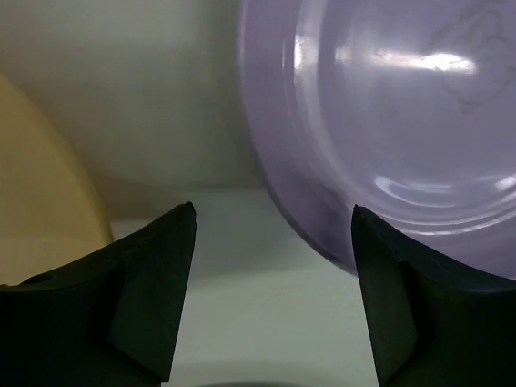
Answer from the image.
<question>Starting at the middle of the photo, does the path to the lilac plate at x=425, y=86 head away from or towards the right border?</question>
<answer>Towards.</answer>
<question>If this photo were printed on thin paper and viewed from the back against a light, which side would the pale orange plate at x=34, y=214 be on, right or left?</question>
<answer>Right.</answer>
